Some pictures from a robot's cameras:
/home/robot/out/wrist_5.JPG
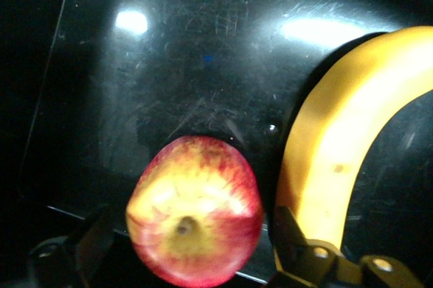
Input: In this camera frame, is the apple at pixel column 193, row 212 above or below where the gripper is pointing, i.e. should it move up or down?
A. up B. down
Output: A
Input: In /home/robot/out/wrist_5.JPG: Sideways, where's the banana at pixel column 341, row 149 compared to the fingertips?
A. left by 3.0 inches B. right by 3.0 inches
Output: B
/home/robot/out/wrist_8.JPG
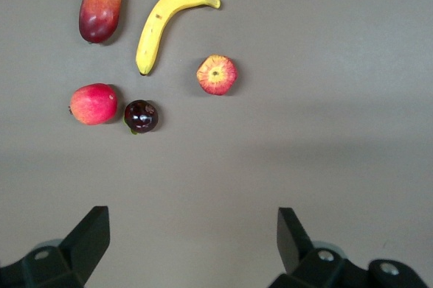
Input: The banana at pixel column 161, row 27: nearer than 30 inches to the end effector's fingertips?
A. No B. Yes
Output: B
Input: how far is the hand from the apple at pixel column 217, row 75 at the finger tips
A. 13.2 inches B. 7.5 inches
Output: A
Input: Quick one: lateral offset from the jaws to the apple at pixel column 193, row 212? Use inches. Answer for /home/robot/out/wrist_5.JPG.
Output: right by 0.1 inches
